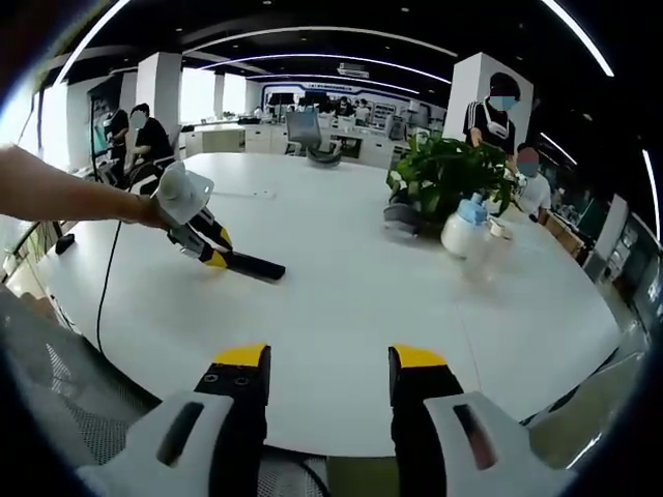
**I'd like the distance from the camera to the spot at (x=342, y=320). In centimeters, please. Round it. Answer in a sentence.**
From where the picture was taken, the spot at (x=342, y=320) is about 32 centimeters away.

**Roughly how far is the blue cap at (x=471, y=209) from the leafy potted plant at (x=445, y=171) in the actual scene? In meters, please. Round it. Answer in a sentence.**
Measured in 3D, the distance from the blue cap at (x=471, y=209) to the leafy potted plant at (x=445, y=171) is 0.11 meters.

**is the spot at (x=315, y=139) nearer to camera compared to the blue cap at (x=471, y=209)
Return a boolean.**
False

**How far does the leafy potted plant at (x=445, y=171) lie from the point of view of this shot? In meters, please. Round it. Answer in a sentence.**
The distance from the camera to the leafy potted plant at (x=445, y=171) is 0.45 meters.

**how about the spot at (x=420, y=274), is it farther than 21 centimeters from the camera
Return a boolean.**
True

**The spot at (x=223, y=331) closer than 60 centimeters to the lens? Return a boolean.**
True

